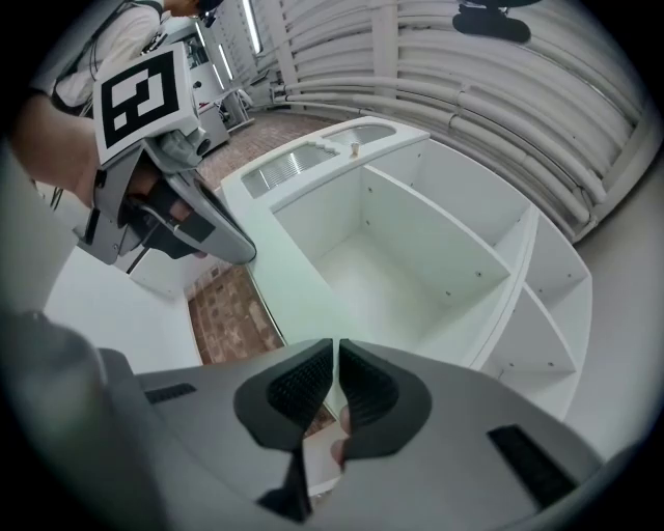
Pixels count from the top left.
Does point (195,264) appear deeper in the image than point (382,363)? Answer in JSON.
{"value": true}
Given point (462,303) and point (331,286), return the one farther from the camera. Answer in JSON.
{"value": "point (331,286)"}
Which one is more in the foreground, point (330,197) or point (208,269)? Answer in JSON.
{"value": "point (330,197)"}
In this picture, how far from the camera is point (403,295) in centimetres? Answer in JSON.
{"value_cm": 43.1}
